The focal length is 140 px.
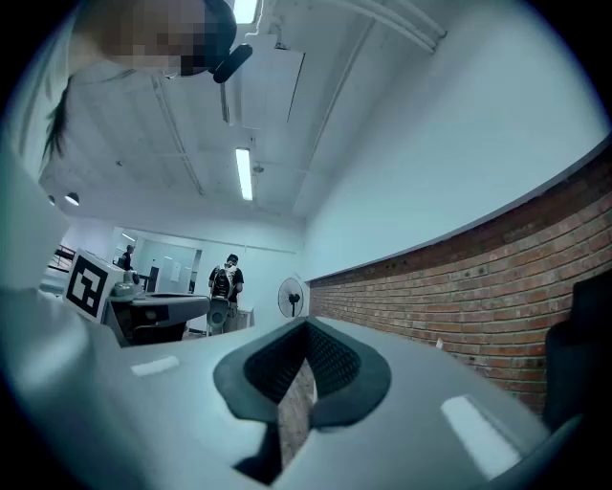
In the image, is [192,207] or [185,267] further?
[185,267]

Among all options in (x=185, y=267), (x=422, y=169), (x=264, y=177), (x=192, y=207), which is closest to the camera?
(x=422, y=169)

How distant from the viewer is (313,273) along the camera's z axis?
2881 millimetres

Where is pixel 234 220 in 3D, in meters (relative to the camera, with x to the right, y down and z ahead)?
(-1.864, -0.615, 3.629)

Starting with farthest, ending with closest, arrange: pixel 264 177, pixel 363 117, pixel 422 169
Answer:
pixel 264 177 > pixel 363 117 > pixel 422 169

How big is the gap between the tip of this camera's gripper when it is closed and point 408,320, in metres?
1.248

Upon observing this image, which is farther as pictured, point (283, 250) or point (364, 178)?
point (283, 250)

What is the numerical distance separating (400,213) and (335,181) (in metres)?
1.656

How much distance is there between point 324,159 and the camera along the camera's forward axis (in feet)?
7.450

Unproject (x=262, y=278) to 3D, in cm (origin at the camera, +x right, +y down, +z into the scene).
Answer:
(-101.5, 83.4, 337.4)

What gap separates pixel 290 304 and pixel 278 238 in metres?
1.722

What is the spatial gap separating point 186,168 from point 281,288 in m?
3.665

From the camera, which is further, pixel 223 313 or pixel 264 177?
pixel 264 177

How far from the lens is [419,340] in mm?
753

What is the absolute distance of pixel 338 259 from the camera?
1.951 meters

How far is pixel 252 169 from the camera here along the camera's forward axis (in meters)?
2.238

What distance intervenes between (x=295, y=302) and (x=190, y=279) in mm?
3925

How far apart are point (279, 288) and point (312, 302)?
856 mm

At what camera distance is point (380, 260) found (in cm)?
127.7

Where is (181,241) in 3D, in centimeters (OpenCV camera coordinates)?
(-441.6, -6.8, 427.1)

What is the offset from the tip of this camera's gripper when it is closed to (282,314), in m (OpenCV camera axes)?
(-0.493, 1.566, 2.988)

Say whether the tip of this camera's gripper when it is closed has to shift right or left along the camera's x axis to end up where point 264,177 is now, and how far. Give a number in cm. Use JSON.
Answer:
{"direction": "left", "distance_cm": 85.8}

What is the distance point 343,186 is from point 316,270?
5.110 feet

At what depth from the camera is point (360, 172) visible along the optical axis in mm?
1623

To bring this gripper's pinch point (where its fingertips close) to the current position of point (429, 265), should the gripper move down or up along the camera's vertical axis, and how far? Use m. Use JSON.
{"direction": "down", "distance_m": 0.103}

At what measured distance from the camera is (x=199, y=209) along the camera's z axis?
3.437 meters

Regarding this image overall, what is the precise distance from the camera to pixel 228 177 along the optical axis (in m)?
3.103
